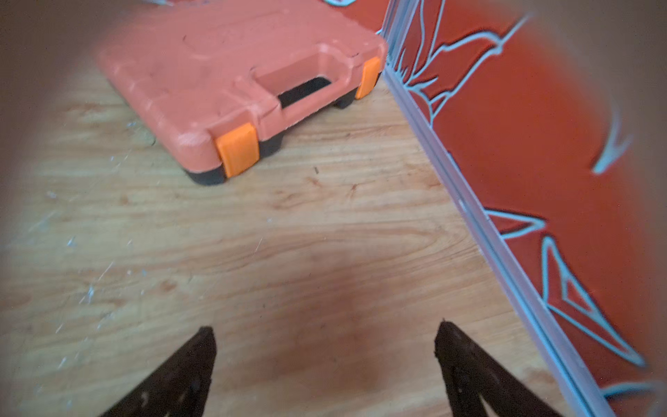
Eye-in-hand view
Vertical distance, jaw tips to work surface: 77mm
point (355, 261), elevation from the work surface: 0mm
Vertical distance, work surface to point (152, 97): 56mm
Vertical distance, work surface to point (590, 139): 78mm
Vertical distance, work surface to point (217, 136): 48mm
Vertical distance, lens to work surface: 183mm
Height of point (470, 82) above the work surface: 39mm
